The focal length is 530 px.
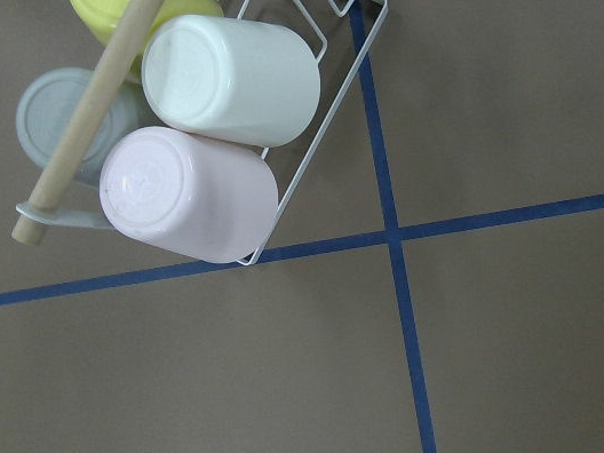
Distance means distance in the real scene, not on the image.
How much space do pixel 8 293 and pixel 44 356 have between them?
6.2 cm

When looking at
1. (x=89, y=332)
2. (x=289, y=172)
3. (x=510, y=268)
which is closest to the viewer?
(x=510, y=268)

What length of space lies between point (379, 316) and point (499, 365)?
92mm

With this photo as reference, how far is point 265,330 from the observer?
0.417 meters

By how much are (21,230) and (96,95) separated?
74 mm

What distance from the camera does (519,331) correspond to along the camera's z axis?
37.7cm

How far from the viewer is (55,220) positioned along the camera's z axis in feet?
0.874

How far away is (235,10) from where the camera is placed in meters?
0.428

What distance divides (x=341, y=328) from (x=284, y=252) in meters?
0.073

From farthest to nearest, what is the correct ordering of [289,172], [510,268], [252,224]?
[289,172], [510,268], [252,224]

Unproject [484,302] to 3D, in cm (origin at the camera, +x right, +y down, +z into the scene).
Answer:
(13.2, 5.5, 38.2)

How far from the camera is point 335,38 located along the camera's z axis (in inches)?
16.11

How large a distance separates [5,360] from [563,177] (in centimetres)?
47.2

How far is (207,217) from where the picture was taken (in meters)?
0.273

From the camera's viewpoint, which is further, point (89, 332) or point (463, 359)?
point (89, 332)

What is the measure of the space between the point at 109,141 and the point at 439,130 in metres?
0.233

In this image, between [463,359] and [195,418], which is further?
[195,418]

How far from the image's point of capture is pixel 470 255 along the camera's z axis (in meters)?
0.385

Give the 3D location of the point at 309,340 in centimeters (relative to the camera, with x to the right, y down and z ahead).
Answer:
(0.6, 8.7, 40.9)

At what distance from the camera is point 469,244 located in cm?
38.5

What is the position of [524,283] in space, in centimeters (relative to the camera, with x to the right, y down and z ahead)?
(16.0, 4.1, 37.7)

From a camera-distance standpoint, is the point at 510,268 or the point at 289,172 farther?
the point at 289,172

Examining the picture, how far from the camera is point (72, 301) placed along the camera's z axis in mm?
453
